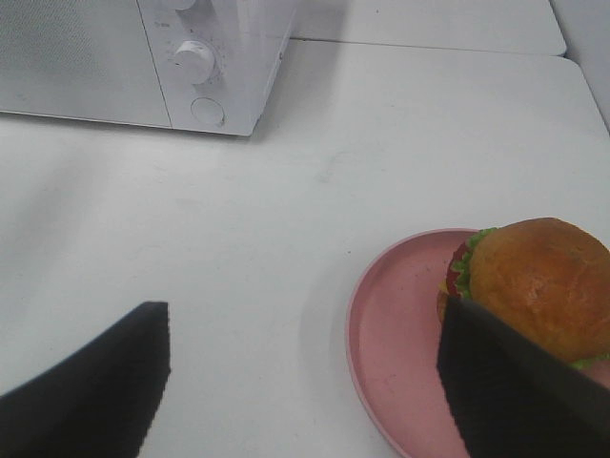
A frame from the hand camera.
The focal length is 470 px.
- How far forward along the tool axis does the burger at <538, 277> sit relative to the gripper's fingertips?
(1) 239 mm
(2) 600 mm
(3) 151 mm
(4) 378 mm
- 3
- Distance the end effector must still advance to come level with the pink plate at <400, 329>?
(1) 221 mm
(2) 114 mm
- 1
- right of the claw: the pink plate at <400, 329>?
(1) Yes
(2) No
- 1
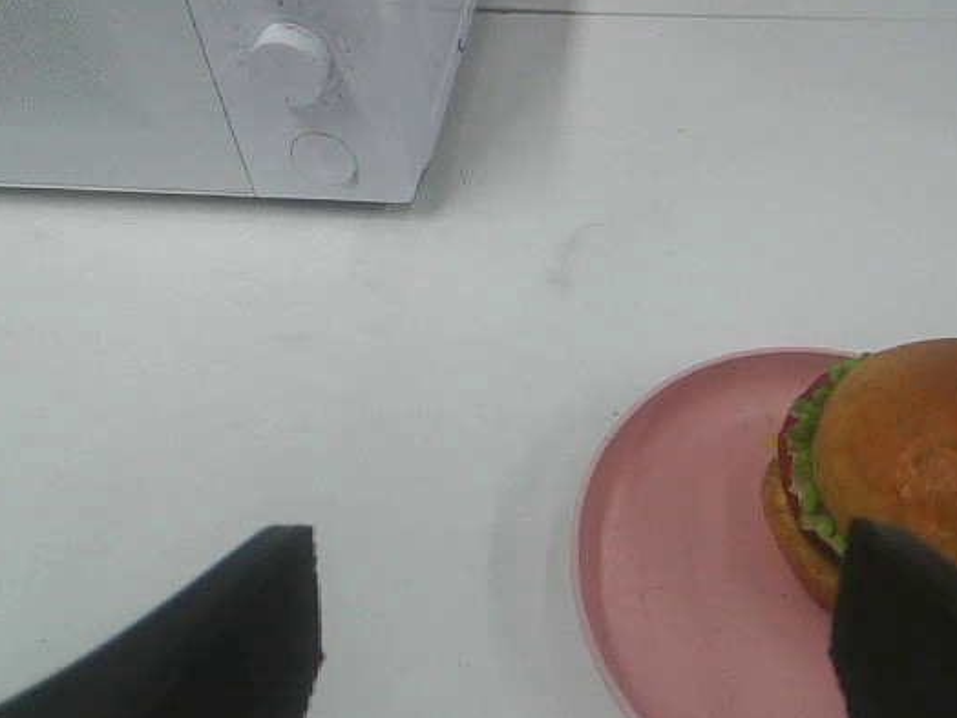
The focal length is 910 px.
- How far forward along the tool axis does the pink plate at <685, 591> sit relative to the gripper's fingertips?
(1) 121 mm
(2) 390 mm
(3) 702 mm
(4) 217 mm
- 4
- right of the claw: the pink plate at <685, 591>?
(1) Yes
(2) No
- 1
